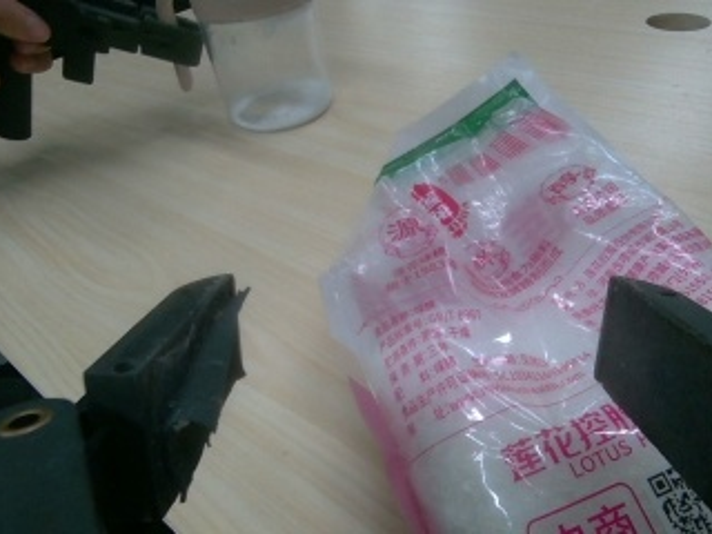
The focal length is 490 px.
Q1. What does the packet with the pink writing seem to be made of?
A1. Clear plastic

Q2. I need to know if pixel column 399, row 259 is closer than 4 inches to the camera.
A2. No.

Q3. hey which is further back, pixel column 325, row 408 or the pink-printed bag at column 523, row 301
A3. pixel column 325, row 408

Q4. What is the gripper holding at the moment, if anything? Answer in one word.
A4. Nothing

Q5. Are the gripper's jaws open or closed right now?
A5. Wide open

